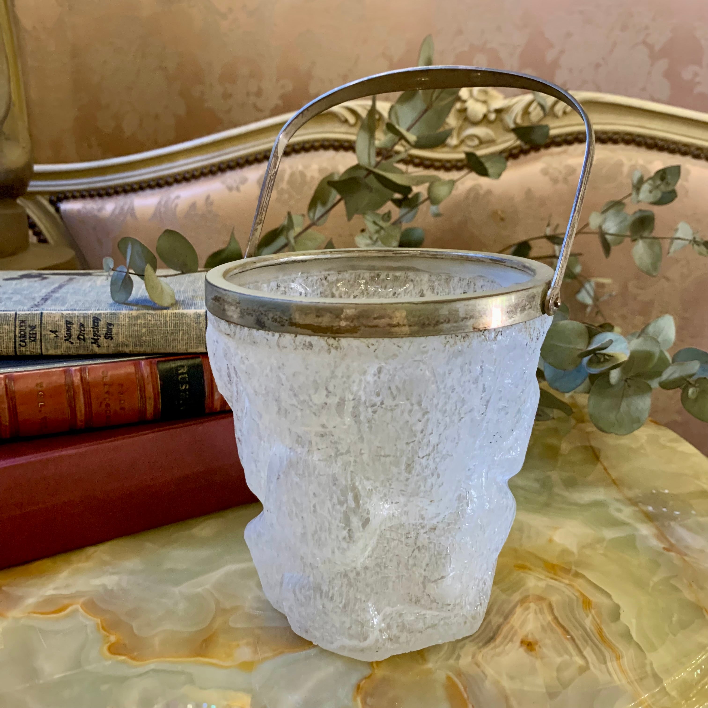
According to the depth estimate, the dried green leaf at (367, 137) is 50.6 cm from the camera.
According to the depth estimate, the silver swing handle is 35.6 cm from the camera.
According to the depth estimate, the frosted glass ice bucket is 29.7 cm from the camera.
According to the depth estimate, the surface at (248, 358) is 30.6 cm from the camera.
